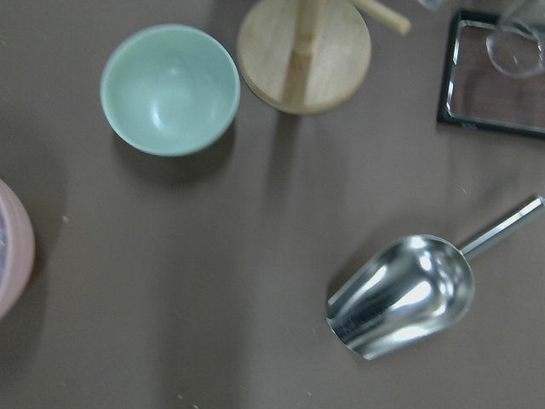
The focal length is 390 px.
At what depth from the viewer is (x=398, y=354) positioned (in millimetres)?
410

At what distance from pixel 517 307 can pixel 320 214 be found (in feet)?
0.752

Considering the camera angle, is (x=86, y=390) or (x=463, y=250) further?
(x=86, y=390)

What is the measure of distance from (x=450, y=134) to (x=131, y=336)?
0.407 metres

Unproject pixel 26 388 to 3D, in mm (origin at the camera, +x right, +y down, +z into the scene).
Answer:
(-255, 192, 405)

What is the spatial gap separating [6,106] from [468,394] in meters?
0.587

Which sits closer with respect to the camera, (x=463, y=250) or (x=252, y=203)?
(x=463, y=250)

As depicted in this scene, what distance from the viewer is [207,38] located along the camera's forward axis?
393 millimetres

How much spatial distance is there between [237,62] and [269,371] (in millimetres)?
337

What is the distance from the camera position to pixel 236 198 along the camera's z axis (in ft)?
1.401

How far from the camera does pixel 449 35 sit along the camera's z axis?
0.448 metres

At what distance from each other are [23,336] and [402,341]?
389mm

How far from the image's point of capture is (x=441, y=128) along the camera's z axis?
436 mm

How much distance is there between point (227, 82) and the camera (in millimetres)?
403

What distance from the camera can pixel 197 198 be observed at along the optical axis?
427 mm

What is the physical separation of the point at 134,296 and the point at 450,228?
34.5cm

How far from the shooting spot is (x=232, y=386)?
40.6cm

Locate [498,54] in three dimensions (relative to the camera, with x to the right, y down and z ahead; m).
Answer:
(0.244, -0.162, 0.425)

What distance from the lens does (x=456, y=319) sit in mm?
376

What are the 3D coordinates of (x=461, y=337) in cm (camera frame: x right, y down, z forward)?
(19.7, 14.1, 41.2)
